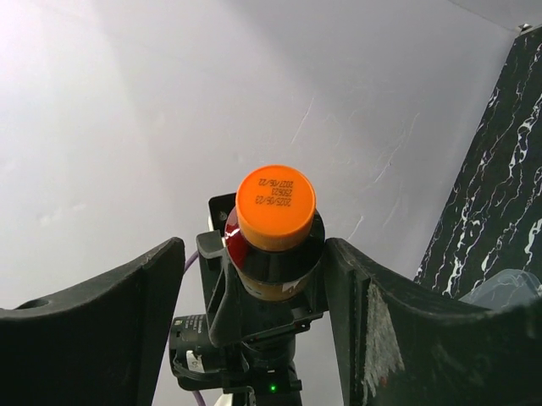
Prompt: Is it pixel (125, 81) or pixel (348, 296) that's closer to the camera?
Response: Pixel (348, 296).

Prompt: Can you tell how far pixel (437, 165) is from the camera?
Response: 68.2 centimeters.

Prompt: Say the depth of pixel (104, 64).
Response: 58.1 centimeters.

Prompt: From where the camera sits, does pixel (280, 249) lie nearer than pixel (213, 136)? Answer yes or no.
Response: Yes.

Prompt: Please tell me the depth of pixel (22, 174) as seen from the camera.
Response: 58.8 centimeters.

